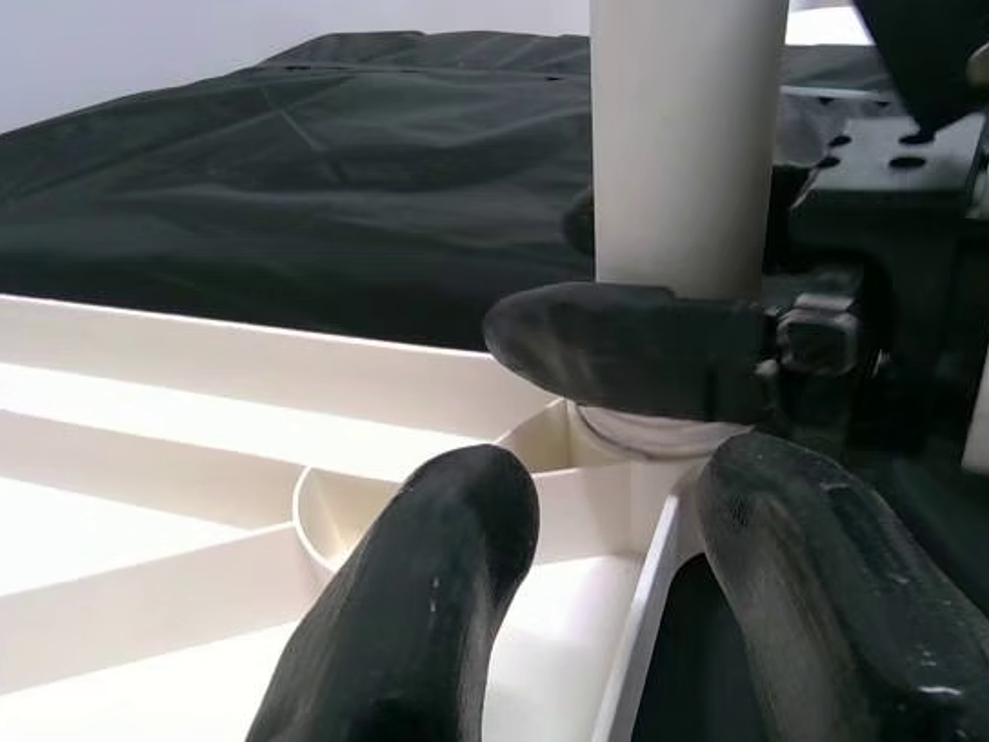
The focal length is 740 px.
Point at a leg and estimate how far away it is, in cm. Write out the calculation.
Pixel: (689, 146)
Opposite edges: (595, 149), (771, 149)
Span in pixels = 771 - 595 = 176 px
Real span: about 3.0 cm
Depth = focal length * real span / span in pixels = 740 * 3.0 / 176 = 12.6 cm
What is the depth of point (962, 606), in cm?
6.1
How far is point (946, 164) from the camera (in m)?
0.113
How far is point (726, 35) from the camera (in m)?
0.111
